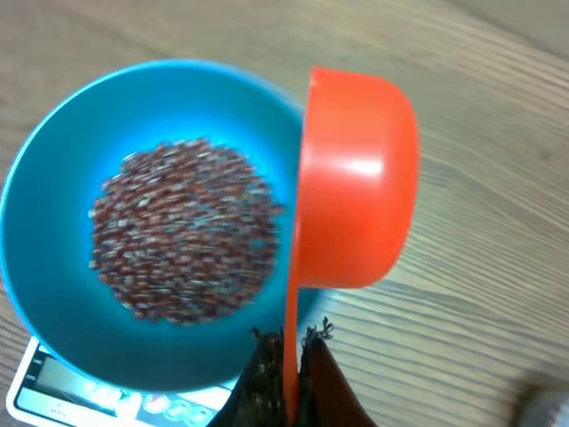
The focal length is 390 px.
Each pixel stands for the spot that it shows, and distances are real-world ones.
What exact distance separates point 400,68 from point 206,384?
0.29 metres

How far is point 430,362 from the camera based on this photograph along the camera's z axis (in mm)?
293

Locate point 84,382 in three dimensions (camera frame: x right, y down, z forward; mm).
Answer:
(-129, 109, 254)

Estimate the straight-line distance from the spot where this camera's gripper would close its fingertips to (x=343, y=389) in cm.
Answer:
3.1

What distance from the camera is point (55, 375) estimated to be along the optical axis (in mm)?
253

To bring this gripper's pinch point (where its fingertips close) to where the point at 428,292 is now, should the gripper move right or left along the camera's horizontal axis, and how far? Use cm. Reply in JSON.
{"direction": "right", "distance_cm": 11.1}

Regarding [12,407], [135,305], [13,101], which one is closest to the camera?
[135,305]

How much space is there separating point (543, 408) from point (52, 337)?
0.32m

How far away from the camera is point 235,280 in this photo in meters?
0.24

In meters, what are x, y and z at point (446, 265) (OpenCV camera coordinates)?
(0.132, 0.042, 0.306)

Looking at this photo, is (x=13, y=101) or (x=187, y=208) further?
(x=13, y=101)

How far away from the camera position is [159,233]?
23.4 centimetres

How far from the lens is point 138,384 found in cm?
18.2

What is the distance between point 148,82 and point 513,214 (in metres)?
0.30

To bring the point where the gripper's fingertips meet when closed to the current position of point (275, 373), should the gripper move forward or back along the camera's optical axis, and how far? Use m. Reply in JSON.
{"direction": "back", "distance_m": 0.024}

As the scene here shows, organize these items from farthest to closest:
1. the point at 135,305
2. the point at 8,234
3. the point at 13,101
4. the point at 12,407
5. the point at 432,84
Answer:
the point at 432,84, the point at 13,101, the point at 12,407, the point at 135,305, the point at 8,234

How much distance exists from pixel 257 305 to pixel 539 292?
240 millimetres

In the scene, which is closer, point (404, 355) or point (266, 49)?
point (404, 355)

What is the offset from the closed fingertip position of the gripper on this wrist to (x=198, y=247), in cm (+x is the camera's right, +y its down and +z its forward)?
(-5.6, -1.4, 14.2)

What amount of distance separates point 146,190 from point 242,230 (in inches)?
2.49

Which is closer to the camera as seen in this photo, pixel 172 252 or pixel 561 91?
pixel 172 252

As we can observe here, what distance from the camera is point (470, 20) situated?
1.138 ft

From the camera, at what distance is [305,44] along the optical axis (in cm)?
32.8

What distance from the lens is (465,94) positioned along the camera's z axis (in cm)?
33.4

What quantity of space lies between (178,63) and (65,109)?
0.199 feet

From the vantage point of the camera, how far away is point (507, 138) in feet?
1.08

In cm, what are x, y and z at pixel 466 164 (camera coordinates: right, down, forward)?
(15.6, -4.2, 32.2)
